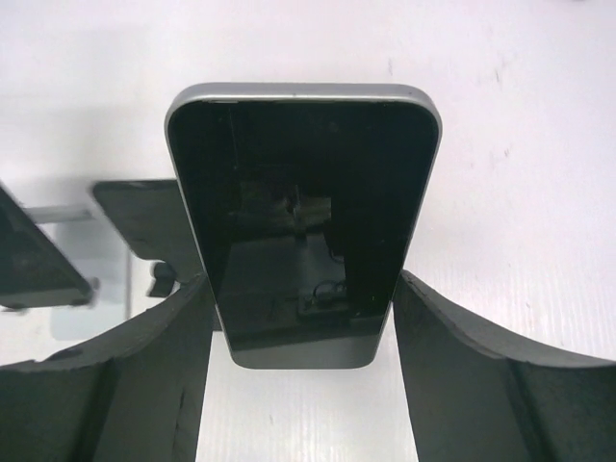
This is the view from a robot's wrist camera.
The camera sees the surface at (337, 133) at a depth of 96 millimeters.
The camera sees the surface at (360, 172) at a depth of 105 millimeters.
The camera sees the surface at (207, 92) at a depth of 90 millimeters.
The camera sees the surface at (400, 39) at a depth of 322 millimeters.
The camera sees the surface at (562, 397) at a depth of 50 millimeters.
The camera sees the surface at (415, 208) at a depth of 115 millimeters.
